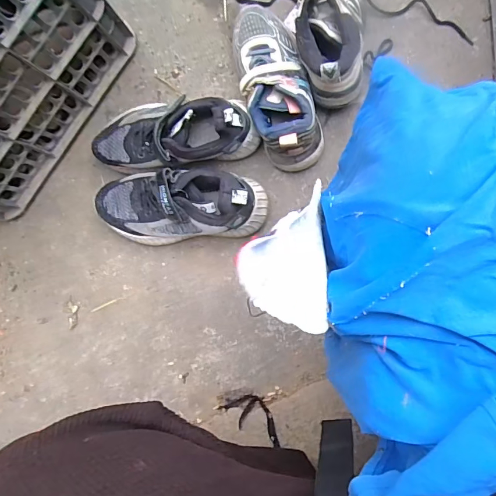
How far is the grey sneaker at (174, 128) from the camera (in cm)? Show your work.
Edges: (91, 145), (254, 125)
Real span across the line of sight ≈ 22.0 cm
Apparent span = √((254 - 91)² + (145 - 125)²) = 164 px
Focal length ≈ 400 px
Distance from the camera = focal length × real span / apparent span = 400 × 22.0 / 164 = 53.7 cm
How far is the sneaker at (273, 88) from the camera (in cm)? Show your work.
Edges: (251, 5), (299, 171)
Real span across the line of sight ≈ 23.1 cm
Apparent span = √((299 - 251)² + (171 - 5)²) = 173 px
Distance from the camera = focal length × real span / apparent span = 400 × 23.1 / 173 = 53.4 cm
